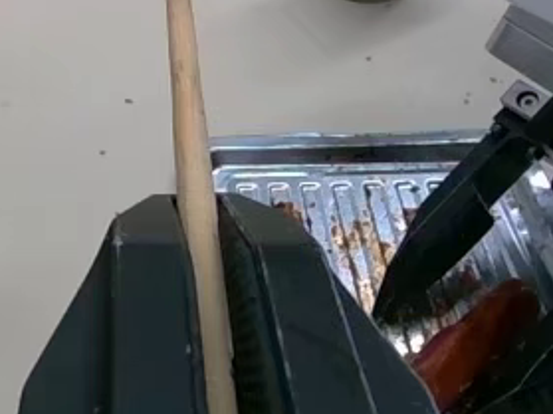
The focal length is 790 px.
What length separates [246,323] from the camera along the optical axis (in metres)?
0.074

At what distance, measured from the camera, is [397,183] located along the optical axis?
1.035 feet

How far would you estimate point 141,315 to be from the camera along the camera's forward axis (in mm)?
69

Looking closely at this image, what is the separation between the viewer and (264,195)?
0.304m

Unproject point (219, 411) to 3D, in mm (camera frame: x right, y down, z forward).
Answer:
(-5, 18, 71)

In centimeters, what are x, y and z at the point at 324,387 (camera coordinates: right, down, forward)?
(0.4, 1.5, 6.6)

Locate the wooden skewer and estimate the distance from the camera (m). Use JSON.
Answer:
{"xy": [191, 171], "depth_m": 0.100}

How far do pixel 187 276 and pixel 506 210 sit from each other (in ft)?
0.834

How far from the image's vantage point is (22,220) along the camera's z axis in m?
0.293

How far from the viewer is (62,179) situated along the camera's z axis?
0.309m

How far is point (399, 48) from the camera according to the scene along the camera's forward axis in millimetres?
387

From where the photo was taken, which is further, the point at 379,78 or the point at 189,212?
the point at 379,78

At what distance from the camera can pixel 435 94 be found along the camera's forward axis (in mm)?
365

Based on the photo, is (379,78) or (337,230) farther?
(379,78)

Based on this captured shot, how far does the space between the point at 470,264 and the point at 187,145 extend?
0.202 metres

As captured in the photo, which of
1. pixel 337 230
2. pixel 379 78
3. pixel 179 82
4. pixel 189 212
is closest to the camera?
pixel 189 212
